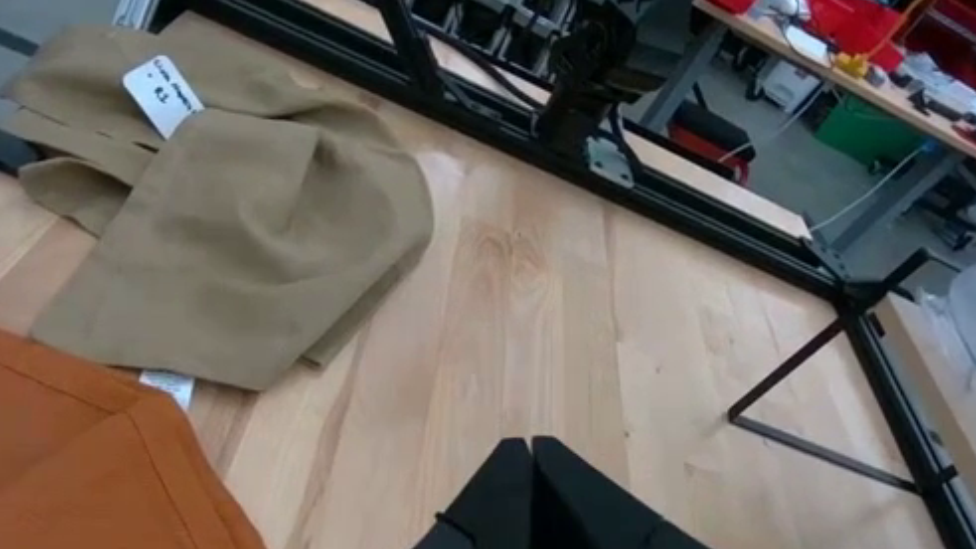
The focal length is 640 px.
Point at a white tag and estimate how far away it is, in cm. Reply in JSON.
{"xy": [158, 88], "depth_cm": 42.9}
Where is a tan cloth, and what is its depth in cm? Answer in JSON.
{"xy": [259, 223], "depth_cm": 38.6}
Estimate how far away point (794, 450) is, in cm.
50.9
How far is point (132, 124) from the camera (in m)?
0.422
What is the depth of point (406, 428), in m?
0.369
